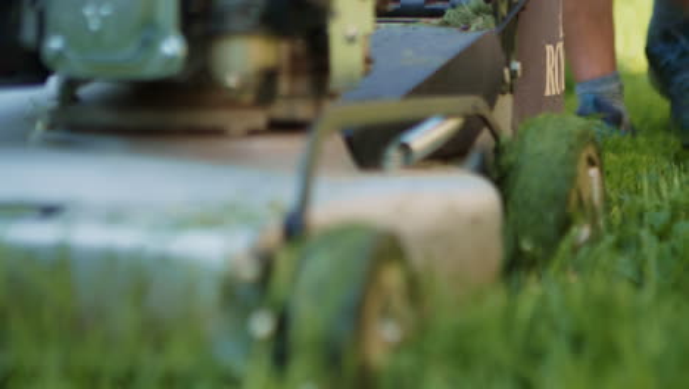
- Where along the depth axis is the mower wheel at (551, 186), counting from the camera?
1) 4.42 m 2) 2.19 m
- 2
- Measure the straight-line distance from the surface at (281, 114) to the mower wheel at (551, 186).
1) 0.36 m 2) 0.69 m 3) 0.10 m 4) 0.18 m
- 1
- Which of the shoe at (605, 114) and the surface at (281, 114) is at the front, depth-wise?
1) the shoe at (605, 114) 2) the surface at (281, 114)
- 2
